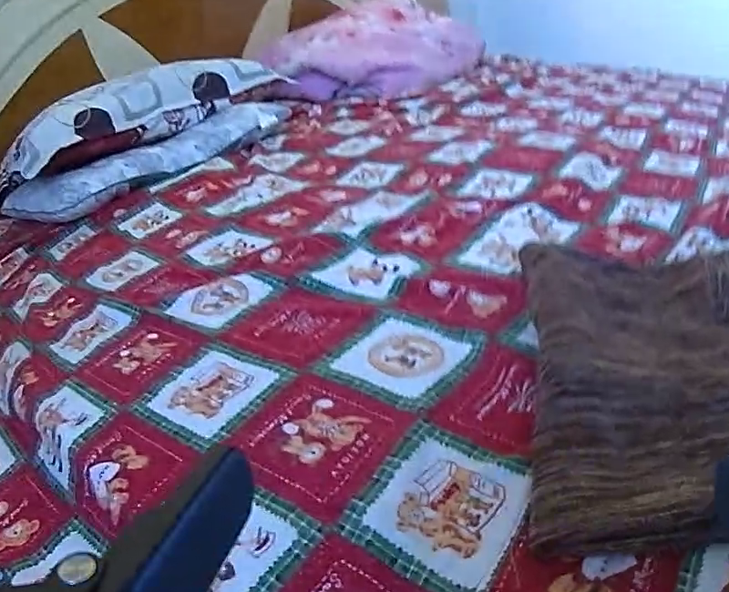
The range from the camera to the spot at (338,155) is 851 millimeters.
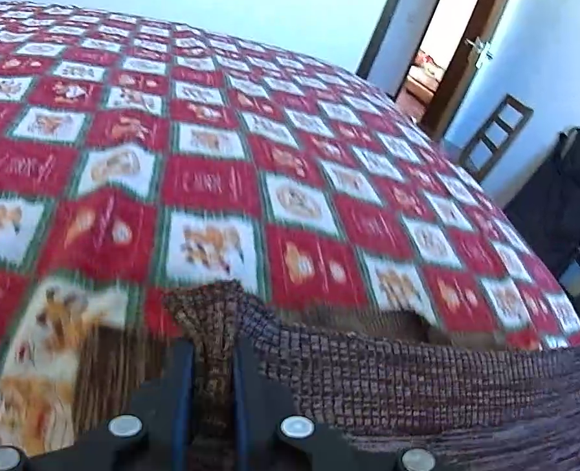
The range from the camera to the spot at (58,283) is 221 millimeters.
